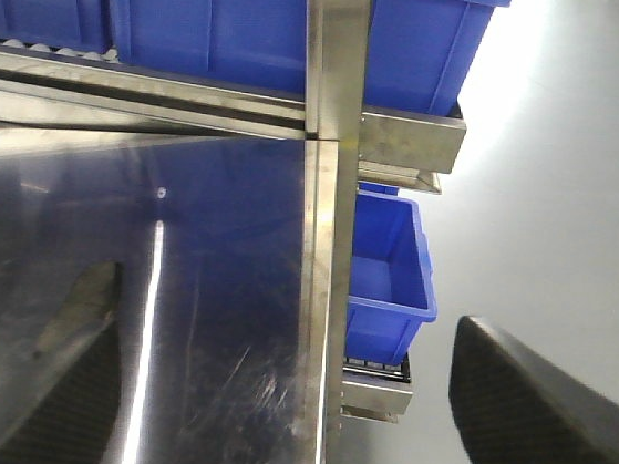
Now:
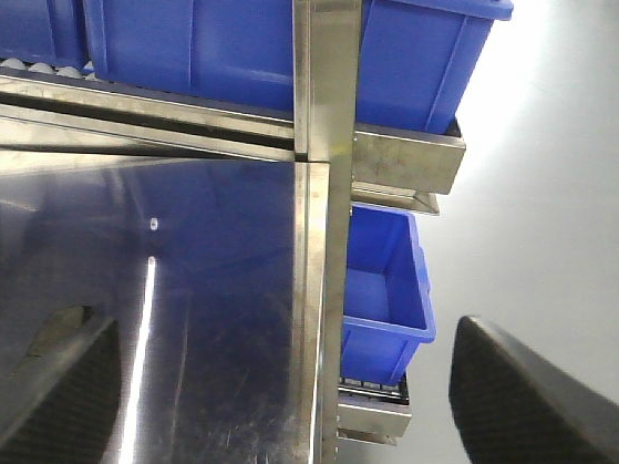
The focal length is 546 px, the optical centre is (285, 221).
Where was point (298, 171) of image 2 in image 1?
[308, 148]
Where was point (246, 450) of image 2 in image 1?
[264, 382]
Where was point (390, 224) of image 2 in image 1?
[394, 212]
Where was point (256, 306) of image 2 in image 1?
[271, 264]
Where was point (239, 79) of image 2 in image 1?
[253, 63]
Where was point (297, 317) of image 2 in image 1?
[307, 273]
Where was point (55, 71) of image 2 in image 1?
[80, 55]
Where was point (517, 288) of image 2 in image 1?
[518, 278]
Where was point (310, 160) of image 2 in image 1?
[320, 138]
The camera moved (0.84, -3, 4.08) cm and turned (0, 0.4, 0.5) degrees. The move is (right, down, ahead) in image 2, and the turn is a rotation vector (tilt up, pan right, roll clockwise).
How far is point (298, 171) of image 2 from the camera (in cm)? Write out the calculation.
Same point in image 1: (308, 148)
Lens distortion: small
Without the rotation = (308, 148) rotated by (0, -0.4, -0.5) degrees = (304, 148)
Shift in y = 148 - 171 = -23 px
Pixels from centre = 148 - 221 = -73 px
Depth = (focal length · move down - pixels from centre · move ahead) / shift = (546 · (-3) - (-73) · 4.08) / (-23) = (-1638 - (-297.84)) / (-23) = -1340.16 / (-23) = 58.3 cm
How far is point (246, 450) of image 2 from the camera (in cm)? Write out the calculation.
Same point in image 1: (264, 382)
Lens distortion: small
Without the rotation = (264, 382) rotated by (0, -0.4, -0.5) degrees = (262, 382)
Shift in y = 382 - 450 = -68 px
Pixels from centre = 382 - 221 = 161 px
Depth = (focal length · move down - pixels from centre · move ahead) / shift = (546 · (-3) - 161 · 4.08) / (-68) = (-1638 - 656.88) / (-68) = -2294.88 / (-68) = 33.7 cm
